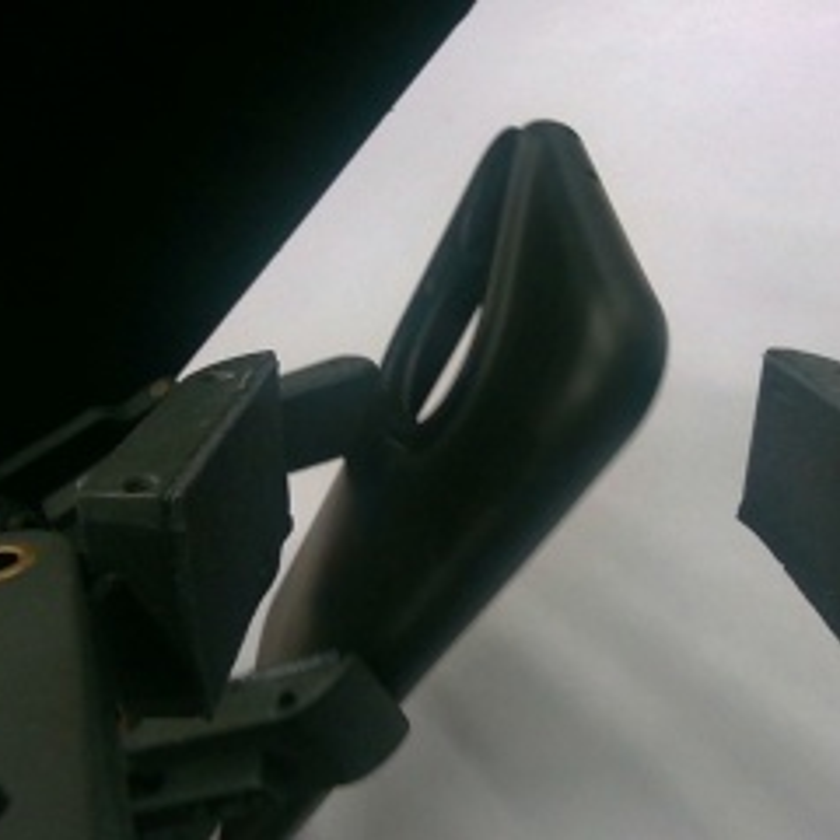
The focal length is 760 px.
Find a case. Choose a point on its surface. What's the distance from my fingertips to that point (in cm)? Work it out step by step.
Where the fingertips would meet: at (524, 463), depth ≈ 11.2 cm
Case: at (512, 470), depth ≈ 10.1 cm
Ahead = object depth − fingertip depth = 10.1 − 11.2 = -1.1 cm
Right of the fingertips ≈ -0.2 cm
Down from the fingertips ≈ 0.0 cm
Straight-line distance = √(ahead² + right² + down²) = √((-1.1)² + (-0.2)² + 0.0²) = 1.1 cm
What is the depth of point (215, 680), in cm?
8.2
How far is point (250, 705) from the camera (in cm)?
11.4
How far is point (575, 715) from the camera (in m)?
0.217
